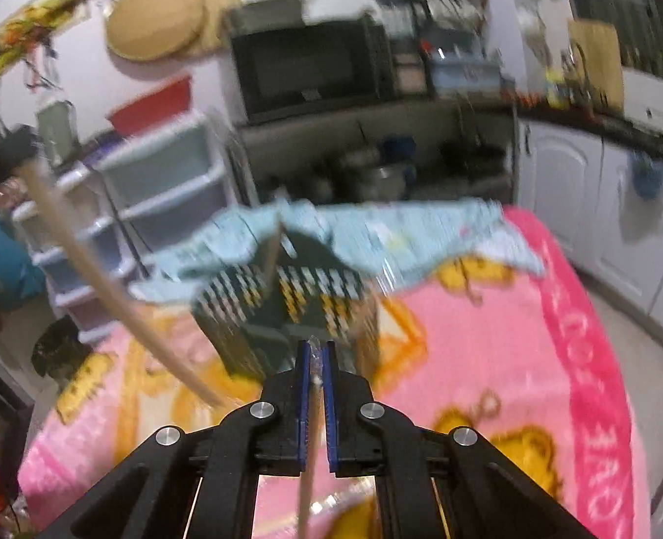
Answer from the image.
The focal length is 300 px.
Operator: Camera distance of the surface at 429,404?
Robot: 27.0 centimeters
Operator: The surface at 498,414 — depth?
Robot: 24.0 centimeters
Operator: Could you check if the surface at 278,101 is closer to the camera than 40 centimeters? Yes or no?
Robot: No
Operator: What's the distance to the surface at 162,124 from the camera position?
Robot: 62.9 centimeters
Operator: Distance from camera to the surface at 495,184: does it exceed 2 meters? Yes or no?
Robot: No
